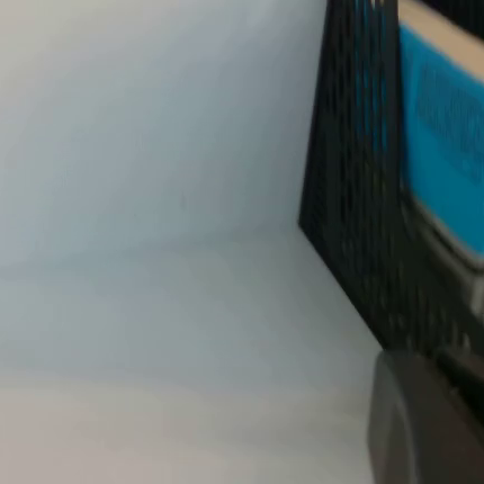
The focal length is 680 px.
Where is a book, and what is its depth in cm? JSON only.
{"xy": [459, 84], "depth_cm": 40.6}
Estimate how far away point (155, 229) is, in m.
0.62
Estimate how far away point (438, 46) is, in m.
0.42
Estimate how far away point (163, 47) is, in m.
0.53
